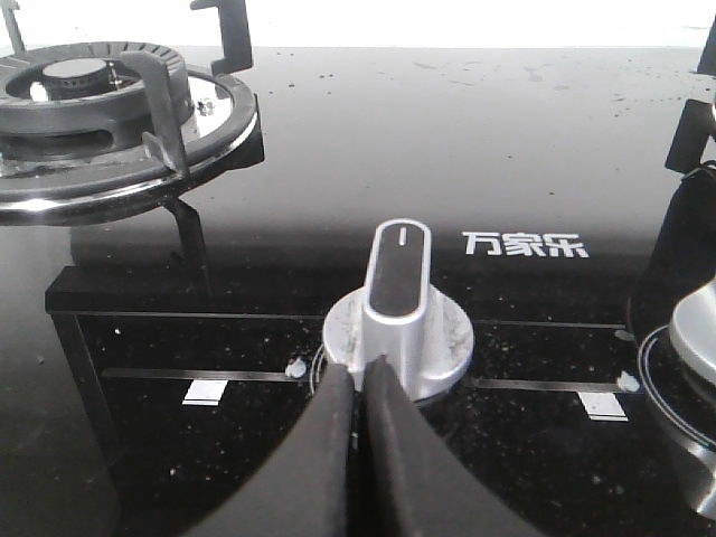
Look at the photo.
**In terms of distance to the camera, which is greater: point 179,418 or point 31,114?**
Point 31,114

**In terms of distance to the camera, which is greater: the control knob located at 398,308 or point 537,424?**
Point 537,424

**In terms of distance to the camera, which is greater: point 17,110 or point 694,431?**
Point 17,110

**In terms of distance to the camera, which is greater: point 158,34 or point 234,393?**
Point 158,34

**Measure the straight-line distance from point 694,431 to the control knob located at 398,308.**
0.090 m

